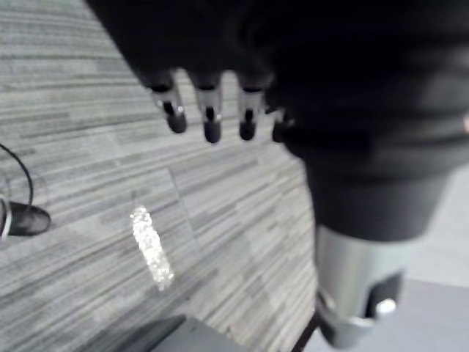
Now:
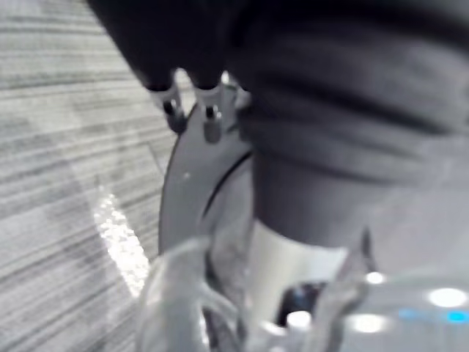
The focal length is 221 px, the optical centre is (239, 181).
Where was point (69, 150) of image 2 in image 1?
[115, 173]
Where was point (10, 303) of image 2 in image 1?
[76, 281]
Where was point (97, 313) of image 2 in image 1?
[131, 290]
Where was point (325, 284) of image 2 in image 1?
moved
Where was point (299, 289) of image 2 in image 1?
moved
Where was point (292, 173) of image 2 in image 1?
moved
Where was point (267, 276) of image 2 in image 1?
moved
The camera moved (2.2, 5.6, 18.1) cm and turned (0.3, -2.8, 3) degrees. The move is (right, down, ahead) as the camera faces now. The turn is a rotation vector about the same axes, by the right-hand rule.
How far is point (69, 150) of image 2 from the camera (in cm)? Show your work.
In image 1: (115, 173)
Lens distortion: small
Without the rotation = (115, 173) rotated by (-0.3, 2.8, -3) degrees = (129, 180)
Disparity in x = 129 - 69 = 60 px
Pixels from centre = 129 - 239 = -110 px
Depth = (focal length × move right - pixels from centre × move ahead) / disparity = (221 × 2.2 - (-110) × 18.1) / 60 = (486.2 - (-1991)) / 60 = 2477.2 / 60 = 41.3 cm
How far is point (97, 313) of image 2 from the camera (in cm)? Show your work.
In image 1: (131, 290)
Lens distortion: small
Without the rotation = (131, 290) rotated by (-0.3, 2.8, -3) degrees = (150, 294)
Disparity in x = 150 - 97 = 53 px
Pixels from centre = 150 - 239 = -89 px
Depth = (focal length × move right - pixels from centre × move ahead) / disparity = (221 × 2.2 - (-89) × 18.1) / 53 = (486.2 - (-1610.9)) / 53 = 2097.1 / 53 = 39.6 cm
